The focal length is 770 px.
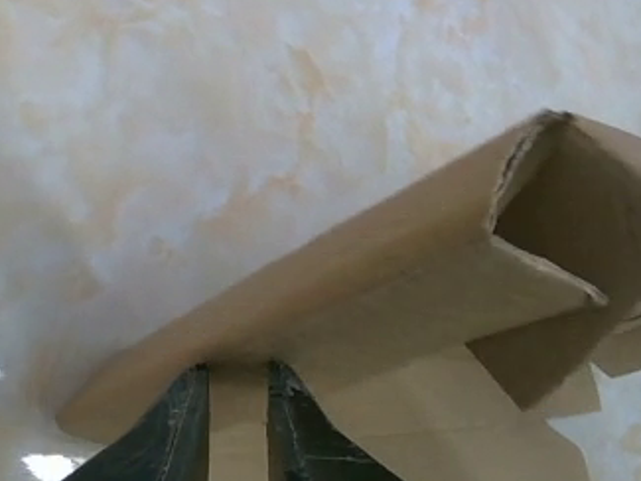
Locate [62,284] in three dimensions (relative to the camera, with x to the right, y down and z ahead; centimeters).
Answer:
(-6.9, 1.2, 19.9)

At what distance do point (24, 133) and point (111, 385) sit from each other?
0.08 m

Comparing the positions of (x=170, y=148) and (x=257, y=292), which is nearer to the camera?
(x=257, y=292)

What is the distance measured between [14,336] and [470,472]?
0.586 feet

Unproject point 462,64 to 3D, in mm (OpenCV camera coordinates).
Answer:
(66, -83, 380)

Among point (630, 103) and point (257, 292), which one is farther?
point (630, 103)

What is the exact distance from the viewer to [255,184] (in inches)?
10.25

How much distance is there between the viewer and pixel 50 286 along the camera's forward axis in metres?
0.20

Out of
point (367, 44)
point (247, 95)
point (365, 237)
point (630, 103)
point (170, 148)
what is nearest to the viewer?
point (365, 237)

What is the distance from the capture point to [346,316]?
133 millimetres

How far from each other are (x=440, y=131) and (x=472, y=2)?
0.309ft

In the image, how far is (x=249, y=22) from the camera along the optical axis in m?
0.28

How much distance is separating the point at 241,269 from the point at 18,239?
2.91 inches

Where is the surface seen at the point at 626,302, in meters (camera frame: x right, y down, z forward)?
(0.048, 0.010, 0.128)

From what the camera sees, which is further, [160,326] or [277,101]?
[277,101]

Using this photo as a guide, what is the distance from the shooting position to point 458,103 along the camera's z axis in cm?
36.6

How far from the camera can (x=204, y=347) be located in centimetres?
14.7

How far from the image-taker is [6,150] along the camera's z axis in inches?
7.86

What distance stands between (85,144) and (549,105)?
28.6 cm

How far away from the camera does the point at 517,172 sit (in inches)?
5.15

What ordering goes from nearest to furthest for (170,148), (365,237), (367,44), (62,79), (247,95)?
(365,237)
(62,79)
(170,148)
(247,95)
(367,44)

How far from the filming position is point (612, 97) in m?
0.49

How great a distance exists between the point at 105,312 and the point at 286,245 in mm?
76
